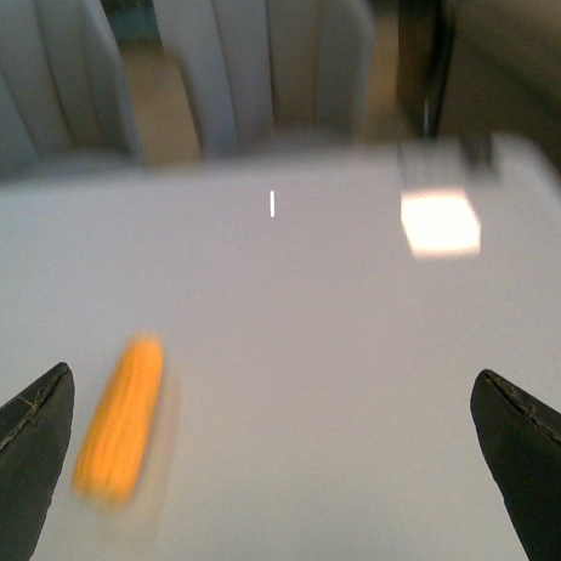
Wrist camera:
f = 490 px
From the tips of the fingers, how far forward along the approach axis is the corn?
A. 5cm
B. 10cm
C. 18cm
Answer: C. 18cm
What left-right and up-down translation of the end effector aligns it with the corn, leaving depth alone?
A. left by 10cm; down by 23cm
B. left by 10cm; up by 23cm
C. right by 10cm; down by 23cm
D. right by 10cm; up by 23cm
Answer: A. left by 10cm; down by 23cm
